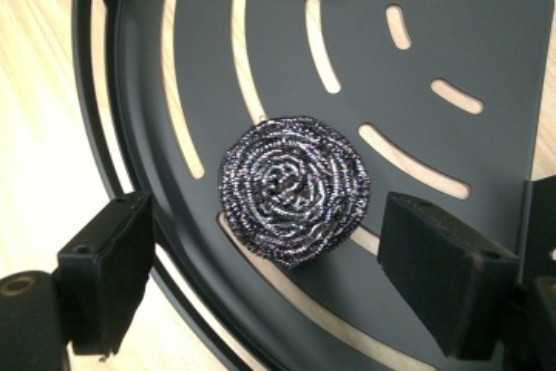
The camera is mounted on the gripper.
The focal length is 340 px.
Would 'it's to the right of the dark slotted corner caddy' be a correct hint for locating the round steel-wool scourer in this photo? no
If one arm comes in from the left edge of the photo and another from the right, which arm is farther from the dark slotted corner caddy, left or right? left
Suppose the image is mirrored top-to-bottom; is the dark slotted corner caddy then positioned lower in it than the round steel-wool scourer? yes
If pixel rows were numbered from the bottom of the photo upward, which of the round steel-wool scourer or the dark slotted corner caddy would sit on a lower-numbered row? the round steel-wool scourer
